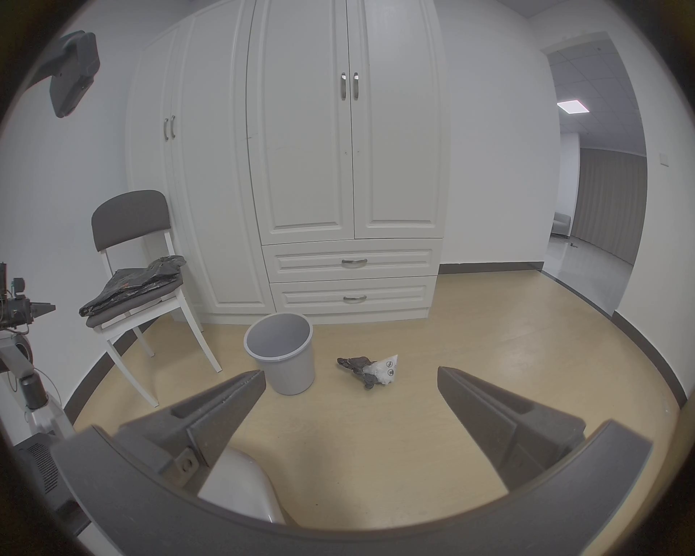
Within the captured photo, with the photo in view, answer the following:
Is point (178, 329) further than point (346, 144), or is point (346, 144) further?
point (178, 329)

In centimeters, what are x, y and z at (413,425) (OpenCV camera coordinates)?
(21.2, 46.8, 48.5)

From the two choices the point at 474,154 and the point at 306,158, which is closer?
the point at 306,158

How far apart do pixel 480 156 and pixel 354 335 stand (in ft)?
5.004

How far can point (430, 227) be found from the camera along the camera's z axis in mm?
745

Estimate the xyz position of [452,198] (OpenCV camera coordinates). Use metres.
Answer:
(0.778, -0.588, 1.209)

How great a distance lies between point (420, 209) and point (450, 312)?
0.639m

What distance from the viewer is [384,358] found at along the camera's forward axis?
2.472 feet

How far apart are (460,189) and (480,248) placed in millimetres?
542

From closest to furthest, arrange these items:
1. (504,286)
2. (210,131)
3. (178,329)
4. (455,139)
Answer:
(210,131), (178,329), (455,139), (504,286)

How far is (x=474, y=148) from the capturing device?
1.031 metres

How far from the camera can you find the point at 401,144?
597 mm

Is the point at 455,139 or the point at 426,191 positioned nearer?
the point at 426,191

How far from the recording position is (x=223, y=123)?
519mm

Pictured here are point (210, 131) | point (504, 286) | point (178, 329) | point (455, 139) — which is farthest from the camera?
point (504, 286)

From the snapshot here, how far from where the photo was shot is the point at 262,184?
646mm

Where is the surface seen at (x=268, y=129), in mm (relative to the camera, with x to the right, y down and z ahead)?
(-295, -555, 552)

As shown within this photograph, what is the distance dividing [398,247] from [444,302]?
0.578 metres

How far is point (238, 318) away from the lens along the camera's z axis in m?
0.936

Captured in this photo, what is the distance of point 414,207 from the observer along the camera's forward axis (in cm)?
70.8

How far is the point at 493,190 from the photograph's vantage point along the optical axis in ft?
3.810

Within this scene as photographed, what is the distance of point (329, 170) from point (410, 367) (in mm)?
832

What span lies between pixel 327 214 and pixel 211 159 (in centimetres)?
54.9
